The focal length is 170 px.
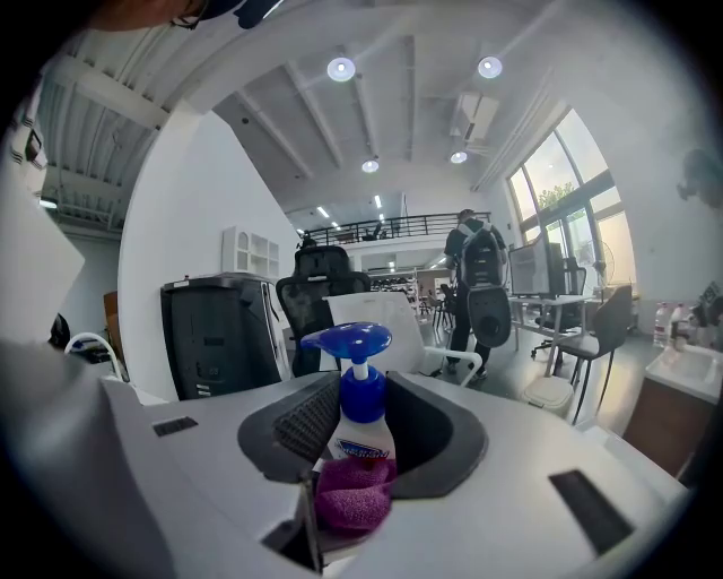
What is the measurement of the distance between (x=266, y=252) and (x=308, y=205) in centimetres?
410.1

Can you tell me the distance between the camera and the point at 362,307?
793mm

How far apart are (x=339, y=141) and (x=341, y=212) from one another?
2.431m

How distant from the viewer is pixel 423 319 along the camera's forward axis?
4.899m

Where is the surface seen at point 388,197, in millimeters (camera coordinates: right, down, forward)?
(928, -3331, 5754)

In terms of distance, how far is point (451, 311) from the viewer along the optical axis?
9.457ft

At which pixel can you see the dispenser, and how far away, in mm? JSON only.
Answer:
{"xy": [359, 413], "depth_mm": 93}

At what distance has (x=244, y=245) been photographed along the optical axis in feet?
6.741

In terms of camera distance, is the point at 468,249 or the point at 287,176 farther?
the point at 287,176

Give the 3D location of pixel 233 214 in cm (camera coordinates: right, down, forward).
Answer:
(-187.1, -107.9, 201.4)

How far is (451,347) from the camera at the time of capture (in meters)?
1.536

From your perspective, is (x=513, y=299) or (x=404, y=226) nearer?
(x=513, y=299)

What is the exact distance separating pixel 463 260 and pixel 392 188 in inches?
215.74

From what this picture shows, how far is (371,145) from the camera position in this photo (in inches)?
178.11

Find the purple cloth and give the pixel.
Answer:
(353, 495)

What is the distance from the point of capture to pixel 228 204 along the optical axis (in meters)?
1.929

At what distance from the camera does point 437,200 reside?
540.3 centimetres

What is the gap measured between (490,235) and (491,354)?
1.552 metres

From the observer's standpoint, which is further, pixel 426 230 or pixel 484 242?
pixel 426 230
